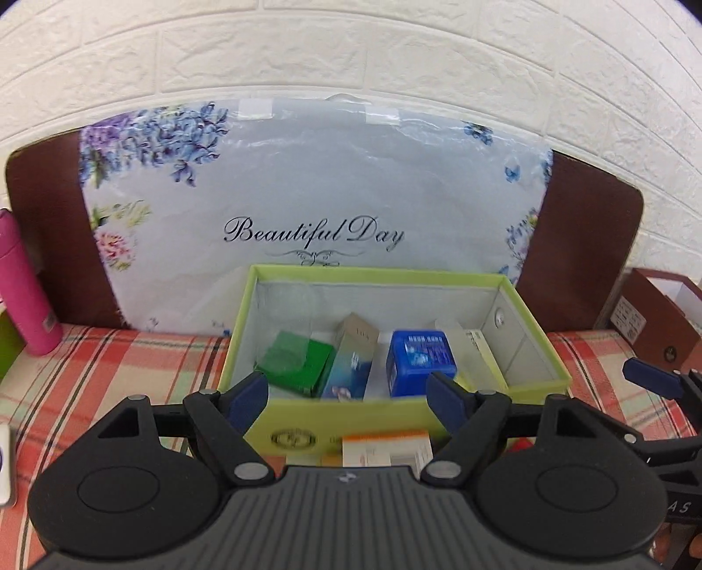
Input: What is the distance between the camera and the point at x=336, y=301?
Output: Roughly 0.340 metres
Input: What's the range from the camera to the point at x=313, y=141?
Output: Roughly 0.250 metres
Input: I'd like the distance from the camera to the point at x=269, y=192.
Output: Roughly 0.271 metres
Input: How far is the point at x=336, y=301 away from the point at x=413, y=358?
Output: Roughly 0.106 metres
